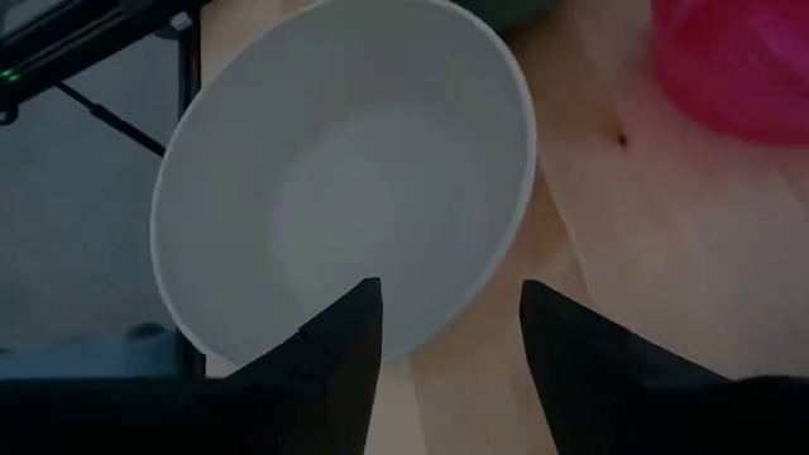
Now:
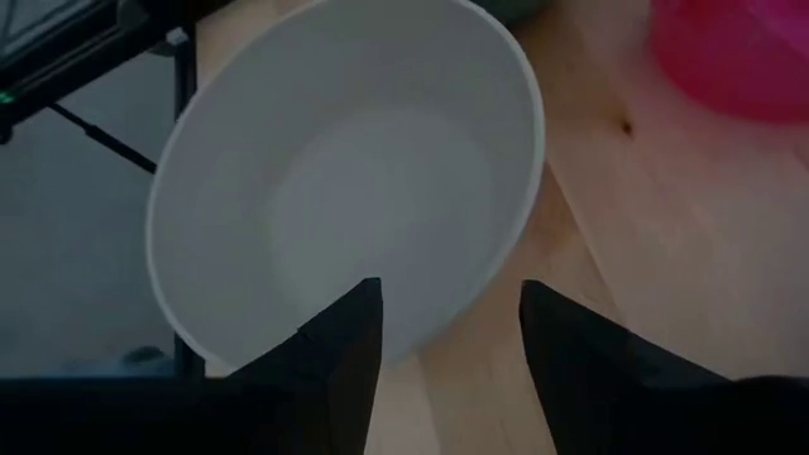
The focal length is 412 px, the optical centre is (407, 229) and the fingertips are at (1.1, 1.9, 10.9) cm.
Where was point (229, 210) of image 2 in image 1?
[231, 204]
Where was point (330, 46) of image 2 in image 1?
[333, 47]
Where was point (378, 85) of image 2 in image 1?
[379, 85]
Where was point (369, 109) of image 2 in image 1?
[370, 108]
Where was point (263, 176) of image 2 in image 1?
[265, 170]
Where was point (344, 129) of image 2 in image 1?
[345, 127]
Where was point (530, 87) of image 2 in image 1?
[521, 94]
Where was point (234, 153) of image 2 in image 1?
[236, 148]
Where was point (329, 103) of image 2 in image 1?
[330, 101]
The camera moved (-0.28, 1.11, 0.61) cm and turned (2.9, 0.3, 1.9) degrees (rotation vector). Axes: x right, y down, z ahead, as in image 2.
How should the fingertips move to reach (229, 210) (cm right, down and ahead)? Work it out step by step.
In image 1: (231, 204)
Lens distortion: small
With the camera's turn undone = (231, 204) rotated by (-2.9, -0.3, -1.9) degrees = (228, 231)
Shift in y = 231 - 210 = 21 px
Pixels from centre = 231 - 229 = 2 px
Depth = (focal length · move down - pixels from centre · move ahead) / shift = (412 · 1.11 - 2 · 0.61) / 21 = (457.32 - 1.22) / 21 = 456.1 / 21 = 21.7 cm
Right of the camera = (x - centre x) · depth / focal length = (229 - 407) · 21.7 / 412 = -9.4 cm
Down from the camera = (y - centre y) · depth / focal length = (210 - 229) · 21.7 / 412 = -1.0 cm
Offset = (right, down, depth) - fingertips = (-9.4, -1.0, 21.7) - (1.1, 1.9, 10.9) = (-10.5, -2.9, 10.8) cm
Would the fingertips close on that exact spot? no
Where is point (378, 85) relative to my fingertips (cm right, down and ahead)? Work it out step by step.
In image 1: (379, 85)
Lens distortion: small
With the camera's turn undone = (379, 85) rotated by (-2.9, -0.3, -1.9) degrees = (373, 109)
Shift in y = 109 - 85 = 24 px
Pixels from centre = 109 - 229 = -120 px
Depth = (focal length · move down - pixels from centre · move ahead) / shift = (412 · 1.11 - (-120) · 0.61) / 24 = (457.32 - (-73.2)) / 24 = 530.52 / 24 = 22.1 cm
Right of the camera = (x - centre x) · depth / focal length = (378 - 407) · 22.1 / 412 = -1.6 cm
Down from the camera = (y - centre y) · depth / focal length = (85 - 229) · 22.1 / 412 = -7.7 cm
Offset = (right, down, depth) - fingertips = (-1.6, -7.7, 22.1) - (1.1, 1.9, 10.9) = (-2.7, -9.6, 11.2) cm
Would the fingertips close on that exact spot? no
